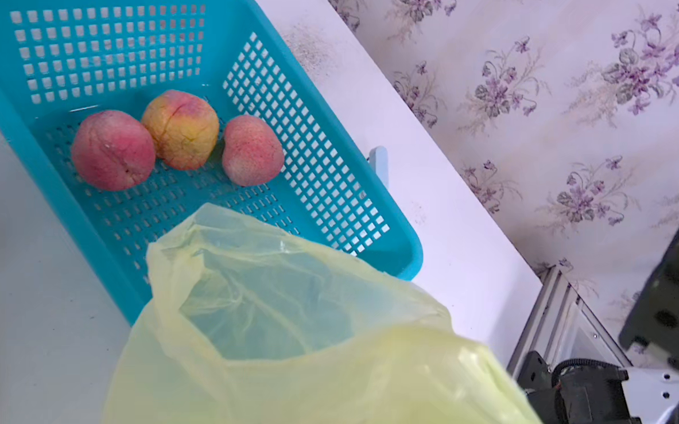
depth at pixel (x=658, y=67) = 535 millimeters
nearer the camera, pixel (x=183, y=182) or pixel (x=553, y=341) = pixel (x=183, y=182)
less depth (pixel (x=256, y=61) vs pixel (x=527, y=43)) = pixel (x=256, y=61)
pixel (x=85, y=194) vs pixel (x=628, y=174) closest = pixel (x=85, y=194)
